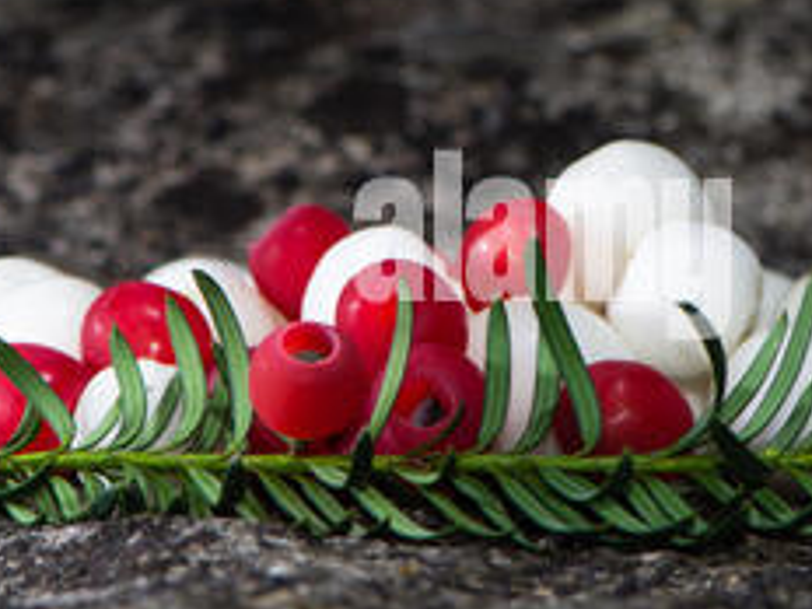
Input: If I'm looking through this camera, how far away is the glossy red fruit @ column 628, row 411 in inches?
Output: 6.7
Input: If I'm looking through this camera, how far away is the pile of berries in inches?
Output: 7.3
Input: If I'm looking through this camera, how far away is the green needle leaf @ column 229, row 355 in inches?
Output: 6.7
Input: If I'm looking through this camera, how far away is the surface at column 404, row 418 in inches?
Output: 6.7
Input: If I'm looking through this camera, how far away is the surface at column 92, row 533 in inches?
Output: 6.7
